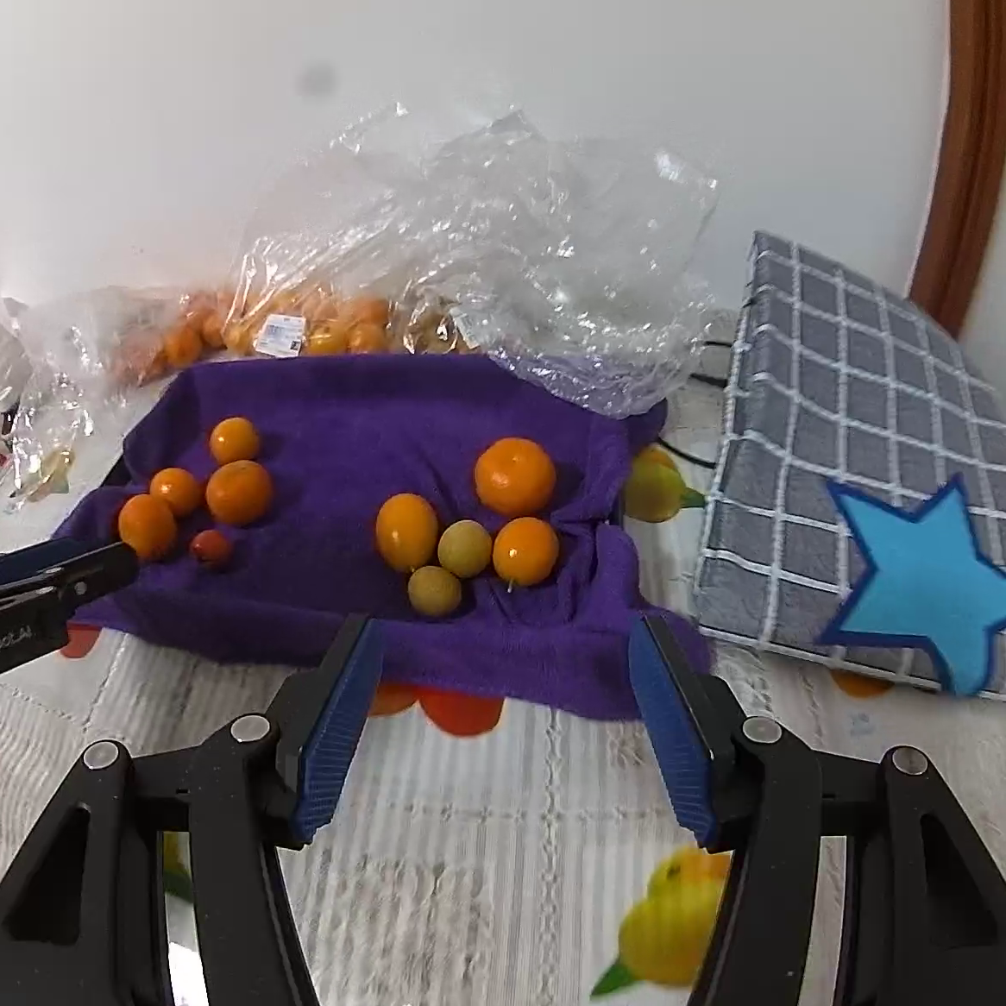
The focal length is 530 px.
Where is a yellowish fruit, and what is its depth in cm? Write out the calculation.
Location: (463, 547)
Edge pixels: (442, 533), (488, 564)
Size in the image = sqrt((488 - 442)^2 + (564 - 533)^2) = 55 px
True size: about 2.7 cm
Depth = focal length * true size / size in the image = 530 * 2.7 / 55 = 26.0 cm
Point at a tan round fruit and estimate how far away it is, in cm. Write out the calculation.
Location: (435, 594)
Edge pixels: (408, 591), (461, 591)
Size in the image = 461 - 408 = 53 px
True size: about 2.5 cm
Depth = focal length * true size / size in the image = 530 * 2.5 / 53 = 25.0 cm
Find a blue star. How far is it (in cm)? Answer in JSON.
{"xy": [928, 589], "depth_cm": 21.6}
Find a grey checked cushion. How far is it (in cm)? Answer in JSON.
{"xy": [847, 386], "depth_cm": 30.2}
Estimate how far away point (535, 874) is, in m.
0.169
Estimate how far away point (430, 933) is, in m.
0.150
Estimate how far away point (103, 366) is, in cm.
35.7
